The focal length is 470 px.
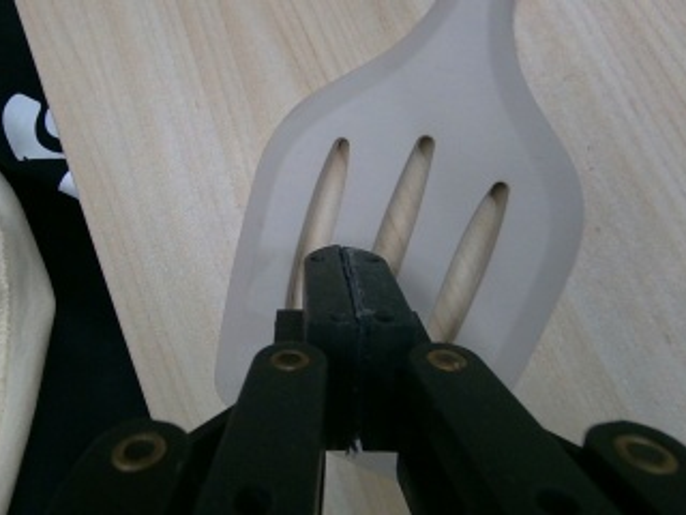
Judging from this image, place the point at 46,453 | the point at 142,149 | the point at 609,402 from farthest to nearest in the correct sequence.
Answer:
the point at 46,453
the point at 142,149
the point at 609,402

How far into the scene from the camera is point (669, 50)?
0.111 metres

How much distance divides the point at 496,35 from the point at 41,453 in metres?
0.186

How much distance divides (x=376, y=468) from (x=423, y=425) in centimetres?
4.7

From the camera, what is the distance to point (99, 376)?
15.0 cm

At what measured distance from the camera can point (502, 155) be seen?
113 mm

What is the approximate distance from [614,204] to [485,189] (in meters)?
0.027

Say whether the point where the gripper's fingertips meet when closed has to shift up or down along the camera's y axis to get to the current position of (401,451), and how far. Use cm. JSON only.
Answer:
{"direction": "down", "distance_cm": 2.5}

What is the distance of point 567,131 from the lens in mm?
112

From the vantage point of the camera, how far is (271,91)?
123 millimetres

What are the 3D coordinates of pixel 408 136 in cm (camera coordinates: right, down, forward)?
(1.6, -3.0, 11.7)

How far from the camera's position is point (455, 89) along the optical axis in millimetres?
116

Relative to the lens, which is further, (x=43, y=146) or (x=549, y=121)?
(x=43, y=146)

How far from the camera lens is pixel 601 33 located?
0.372ft

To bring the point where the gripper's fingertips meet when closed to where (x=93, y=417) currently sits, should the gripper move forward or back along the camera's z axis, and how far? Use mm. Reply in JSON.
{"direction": "forward", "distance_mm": 36}

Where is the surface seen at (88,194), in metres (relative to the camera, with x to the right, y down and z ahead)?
(-0.073, -0.018, 0.128)

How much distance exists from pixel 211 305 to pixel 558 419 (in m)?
0.086

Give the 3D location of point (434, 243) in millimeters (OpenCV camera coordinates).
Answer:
(21, -3, 113)

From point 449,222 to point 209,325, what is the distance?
66 millimetres

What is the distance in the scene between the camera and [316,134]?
0.121 meters

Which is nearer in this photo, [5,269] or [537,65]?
[537,65]

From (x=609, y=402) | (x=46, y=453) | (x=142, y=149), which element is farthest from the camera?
(x=46, y=453)

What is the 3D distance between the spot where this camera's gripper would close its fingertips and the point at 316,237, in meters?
0.015

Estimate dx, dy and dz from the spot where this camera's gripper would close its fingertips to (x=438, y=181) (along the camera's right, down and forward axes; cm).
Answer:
(2.4, -2.5, 0.2)

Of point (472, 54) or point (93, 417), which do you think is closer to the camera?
point (472, 54)

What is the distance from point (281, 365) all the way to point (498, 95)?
8.5 cm

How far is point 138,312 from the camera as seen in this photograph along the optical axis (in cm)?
12.2
